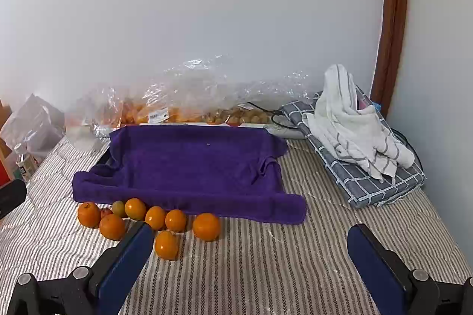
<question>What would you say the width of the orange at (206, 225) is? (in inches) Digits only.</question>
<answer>1.5</answer>
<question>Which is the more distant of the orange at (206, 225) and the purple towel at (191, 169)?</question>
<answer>purple towel</answer>
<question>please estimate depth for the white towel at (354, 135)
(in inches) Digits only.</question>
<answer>15.9</answer>
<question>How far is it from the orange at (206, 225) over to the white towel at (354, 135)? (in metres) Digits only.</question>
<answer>0.305</answer>
